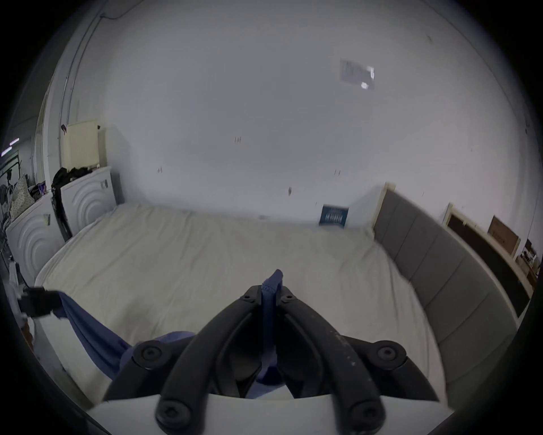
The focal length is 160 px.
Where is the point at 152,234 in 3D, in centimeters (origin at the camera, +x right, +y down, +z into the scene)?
(-64.5, 8.7, 71.3)

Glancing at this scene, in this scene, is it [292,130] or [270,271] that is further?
[292,130]

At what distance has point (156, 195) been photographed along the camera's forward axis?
1.096m

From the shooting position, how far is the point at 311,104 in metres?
0.740

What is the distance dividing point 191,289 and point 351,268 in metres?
0.638

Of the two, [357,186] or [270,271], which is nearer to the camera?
[270,271]

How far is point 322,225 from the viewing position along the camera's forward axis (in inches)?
38.49

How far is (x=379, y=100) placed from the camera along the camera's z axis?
658 millimetres

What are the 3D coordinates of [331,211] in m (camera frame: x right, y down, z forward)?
(0.390, -0.039, 1.007)

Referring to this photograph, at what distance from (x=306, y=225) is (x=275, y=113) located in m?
0.689

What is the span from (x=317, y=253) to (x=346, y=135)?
0.691 meters

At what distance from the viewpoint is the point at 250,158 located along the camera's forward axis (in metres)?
0.916

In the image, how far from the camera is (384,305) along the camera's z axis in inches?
16.97

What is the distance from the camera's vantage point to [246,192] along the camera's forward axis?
1.010 metres

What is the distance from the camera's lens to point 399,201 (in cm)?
66.6

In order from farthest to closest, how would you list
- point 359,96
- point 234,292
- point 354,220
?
point 354,220, point 359,96, point 234,292

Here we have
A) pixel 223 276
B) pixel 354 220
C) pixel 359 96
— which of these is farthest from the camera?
pixel 354 220

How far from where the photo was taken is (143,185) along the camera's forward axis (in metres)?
1.074

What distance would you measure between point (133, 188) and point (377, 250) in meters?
1.930

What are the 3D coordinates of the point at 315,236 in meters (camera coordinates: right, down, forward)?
(0.239, 0.100, 0.849)

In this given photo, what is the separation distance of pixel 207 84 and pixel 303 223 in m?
1.106

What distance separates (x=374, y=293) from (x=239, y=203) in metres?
0.904
